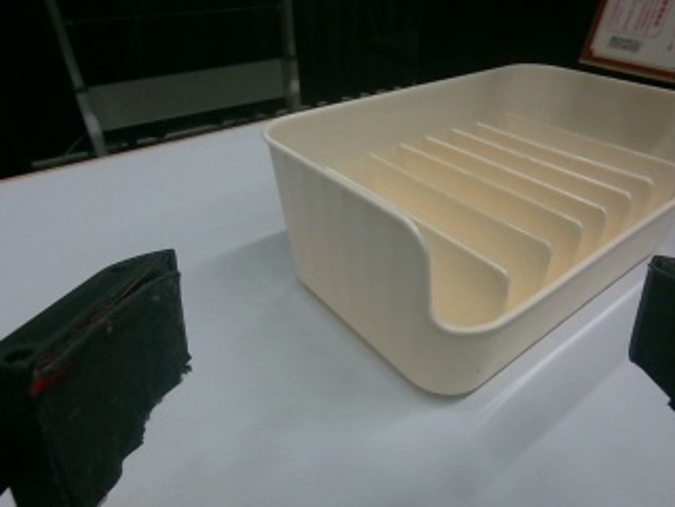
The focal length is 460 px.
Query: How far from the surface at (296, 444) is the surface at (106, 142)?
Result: Approximately 184.6 centimetres.
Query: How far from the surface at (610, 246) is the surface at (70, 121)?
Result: Approximately 179.4 centimetres.
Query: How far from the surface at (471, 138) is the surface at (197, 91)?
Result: Approximately 162.1 centimetres.
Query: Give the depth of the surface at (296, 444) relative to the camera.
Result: Approximately 19.0 centimetres.
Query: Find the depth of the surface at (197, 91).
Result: Approximately 170.8 centimetres.
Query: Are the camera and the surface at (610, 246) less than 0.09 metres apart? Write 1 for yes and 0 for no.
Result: 0
